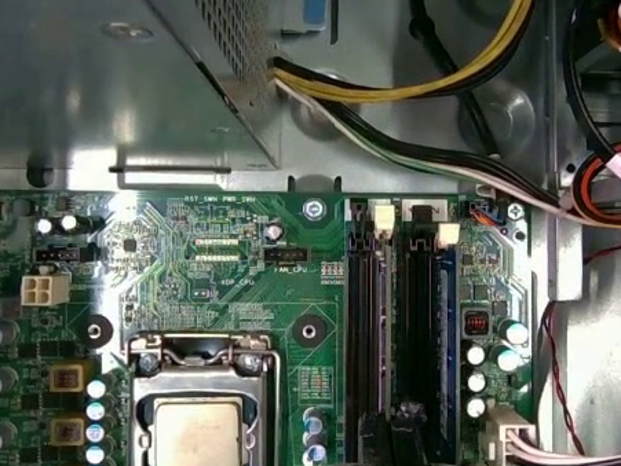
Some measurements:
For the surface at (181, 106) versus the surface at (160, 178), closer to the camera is the surface at (181, 106).
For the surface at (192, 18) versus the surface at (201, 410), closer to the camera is the surface at (192, 18).
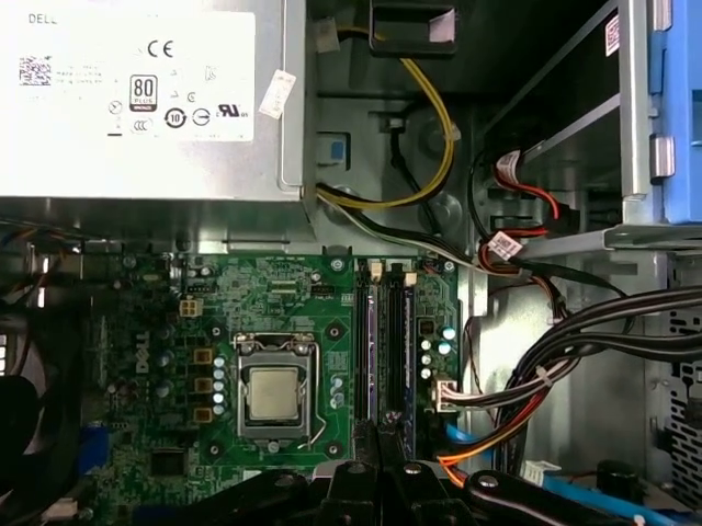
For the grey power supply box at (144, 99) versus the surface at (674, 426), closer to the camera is the grey power supply box at (144, 99).
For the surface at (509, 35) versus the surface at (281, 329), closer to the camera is the surface at (509, 35).
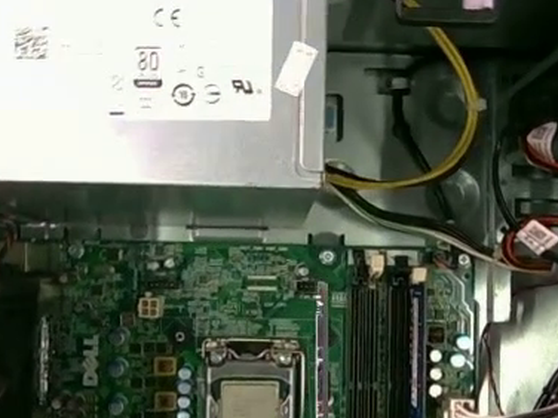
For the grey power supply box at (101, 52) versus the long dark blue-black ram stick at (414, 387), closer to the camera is the grey power supply box.
